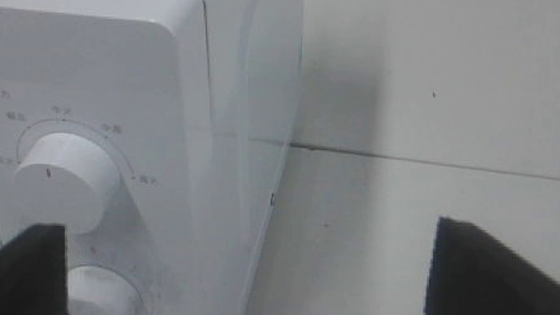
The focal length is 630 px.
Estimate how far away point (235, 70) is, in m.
0.294
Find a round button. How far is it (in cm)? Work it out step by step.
Location: (65, 179)
Endpoints: (22, 159), (108, 204)
Size in the image = √((108 − 22)² + (204 − 159)²) = 97 px
Real size ≈ 3.5 cm
Depth = focal length × real size ÷ size in the image = 630 × 3.5 ÷ 97 = 22.7 cm
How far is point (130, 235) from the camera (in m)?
0.263
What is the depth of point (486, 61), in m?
0.642
